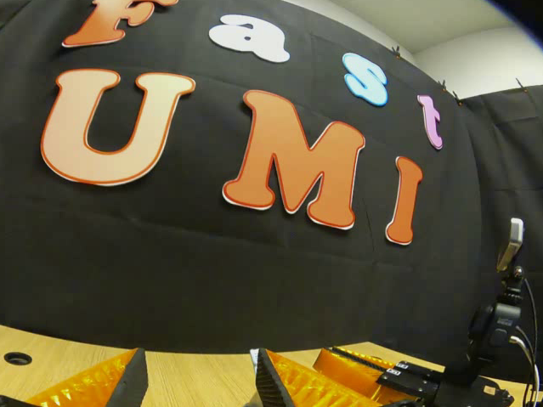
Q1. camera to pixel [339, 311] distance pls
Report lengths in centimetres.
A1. 69.2 centimetres

